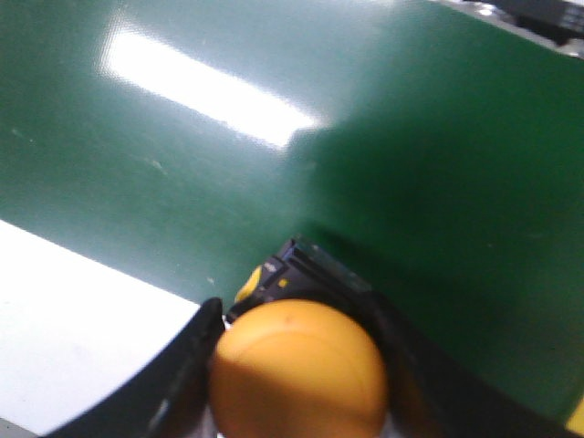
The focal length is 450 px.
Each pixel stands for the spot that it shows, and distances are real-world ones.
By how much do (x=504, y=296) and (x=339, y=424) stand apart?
0.13 m

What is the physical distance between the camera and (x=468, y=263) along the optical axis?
18.2 centimetres

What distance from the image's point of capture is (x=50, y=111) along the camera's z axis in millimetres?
193

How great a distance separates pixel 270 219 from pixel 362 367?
10.8 cm

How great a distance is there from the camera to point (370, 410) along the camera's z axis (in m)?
0.09

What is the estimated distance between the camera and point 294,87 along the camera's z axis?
0.589 ft

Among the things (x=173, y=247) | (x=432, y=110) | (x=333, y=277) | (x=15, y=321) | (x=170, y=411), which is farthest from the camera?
(x=15, y=321)

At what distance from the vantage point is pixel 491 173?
176 mm

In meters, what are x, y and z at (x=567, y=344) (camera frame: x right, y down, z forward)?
(0.112, 0.055, 0.183)

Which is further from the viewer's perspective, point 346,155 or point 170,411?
point 346,155

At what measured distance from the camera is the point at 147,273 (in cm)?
19.9

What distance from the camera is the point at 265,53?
179 millimetres

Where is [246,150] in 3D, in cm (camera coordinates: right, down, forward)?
(-1.7, -2.4, 18.5)

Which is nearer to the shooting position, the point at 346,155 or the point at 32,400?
the point at 346,155

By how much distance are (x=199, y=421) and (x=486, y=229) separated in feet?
0.46

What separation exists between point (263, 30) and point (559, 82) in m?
0.11

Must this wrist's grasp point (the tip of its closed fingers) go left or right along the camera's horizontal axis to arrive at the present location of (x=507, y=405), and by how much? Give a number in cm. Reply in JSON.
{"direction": "right", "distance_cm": 2.9}

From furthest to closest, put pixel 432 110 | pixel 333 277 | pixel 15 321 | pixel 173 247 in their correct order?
pixel 15 321 → pixel 173 247 → pixel 432 110 → pixel 333 277

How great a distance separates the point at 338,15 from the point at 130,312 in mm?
210

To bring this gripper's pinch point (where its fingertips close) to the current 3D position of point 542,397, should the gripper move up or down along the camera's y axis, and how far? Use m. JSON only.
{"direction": "down", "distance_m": 0.046}

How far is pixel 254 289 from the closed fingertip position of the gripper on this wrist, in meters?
0.02

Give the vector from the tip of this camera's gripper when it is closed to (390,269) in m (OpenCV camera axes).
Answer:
(0.039, -0.007, 0.070)

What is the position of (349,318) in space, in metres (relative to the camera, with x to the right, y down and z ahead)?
(0.013, 0.023, 0.095)

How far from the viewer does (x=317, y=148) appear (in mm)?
182

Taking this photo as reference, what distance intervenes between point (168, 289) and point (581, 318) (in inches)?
6.73

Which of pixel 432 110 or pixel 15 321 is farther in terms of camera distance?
pixel 15 321

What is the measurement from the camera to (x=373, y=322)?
0.10 meters
